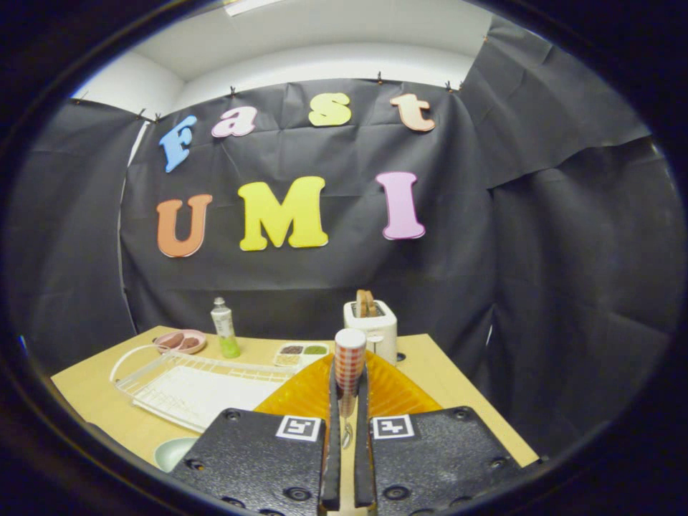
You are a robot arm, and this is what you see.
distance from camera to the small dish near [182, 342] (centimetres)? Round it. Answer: Depth: 58 centimetres.
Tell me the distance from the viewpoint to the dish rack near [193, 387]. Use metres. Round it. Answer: 0.35 metres from the camera.
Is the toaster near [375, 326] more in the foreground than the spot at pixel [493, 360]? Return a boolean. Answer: True
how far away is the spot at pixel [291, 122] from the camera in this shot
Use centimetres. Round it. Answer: Close to 81 centimetres.
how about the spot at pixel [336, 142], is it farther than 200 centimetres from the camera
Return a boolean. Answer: False
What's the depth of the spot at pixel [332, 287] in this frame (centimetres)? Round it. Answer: 82 centimetres from the camera.
